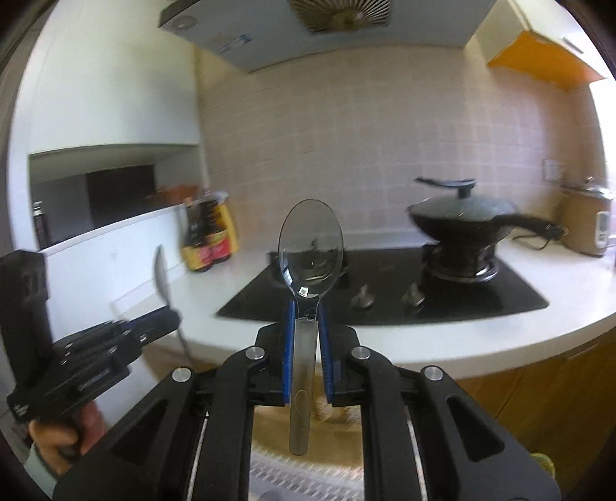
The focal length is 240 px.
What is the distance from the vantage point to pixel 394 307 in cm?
42.1

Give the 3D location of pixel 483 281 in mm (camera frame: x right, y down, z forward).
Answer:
(403, 68, 427)

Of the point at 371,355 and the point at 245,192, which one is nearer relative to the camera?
the point at 371,355

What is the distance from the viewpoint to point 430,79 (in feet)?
1.953

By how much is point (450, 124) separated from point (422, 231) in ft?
1.532

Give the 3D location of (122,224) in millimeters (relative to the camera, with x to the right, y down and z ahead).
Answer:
(-557, -79, 551)

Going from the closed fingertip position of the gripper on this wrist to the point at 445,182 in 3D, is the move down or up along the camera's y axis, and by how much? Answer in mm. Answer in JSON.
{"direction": "up", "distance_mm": 191}

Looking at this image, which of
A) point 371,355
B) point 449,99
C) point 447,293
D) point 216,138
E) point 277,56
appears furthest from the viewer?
point 216,138

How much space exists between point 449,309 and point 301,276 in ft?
1.230

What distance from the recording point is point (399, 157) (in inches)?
28.83

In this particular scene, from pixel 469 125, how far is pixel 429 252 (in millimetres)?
532

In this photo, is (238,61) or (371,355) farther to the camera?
(238,61)

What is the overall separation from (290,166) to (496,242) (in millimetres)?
720

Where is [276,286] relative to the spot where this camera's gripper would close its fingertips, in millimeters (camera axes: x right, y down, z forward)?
(-79, 53, 462)

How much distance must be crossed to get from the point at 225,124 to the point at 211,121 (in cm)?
8.3

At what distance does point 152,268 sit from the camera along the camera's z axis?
673 millimetres

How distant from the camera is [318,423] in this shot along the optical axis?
18.9 centimetres

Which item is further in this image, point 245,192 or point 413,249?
point 245,192

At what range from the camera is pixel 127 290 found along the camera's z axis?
561mm

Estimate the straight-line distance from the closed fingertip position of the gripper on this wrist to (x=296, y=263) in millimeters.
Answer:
30

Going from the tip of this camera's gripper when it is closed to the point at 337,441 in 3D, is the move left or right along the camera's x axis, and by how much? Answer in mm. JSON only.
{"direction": "right", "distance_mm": 33}

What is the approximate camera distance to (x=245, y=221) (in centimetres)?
96.8

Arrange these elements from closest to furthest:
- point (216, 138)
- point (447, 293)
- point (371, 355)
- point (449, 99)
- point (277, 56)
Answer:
point (371, 355), point (447, 293), point (449, 99), point (277, 56), point (216, 138)

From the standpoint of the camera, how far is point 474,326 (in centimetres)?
31.1

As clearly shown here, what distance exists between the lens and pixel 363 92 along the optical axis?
685 millimetres

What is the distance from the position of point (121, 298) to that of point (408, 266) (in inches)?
32.39

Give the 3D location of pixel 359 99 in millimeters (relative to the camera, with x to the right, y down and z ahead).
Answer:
(185, -535, 699)
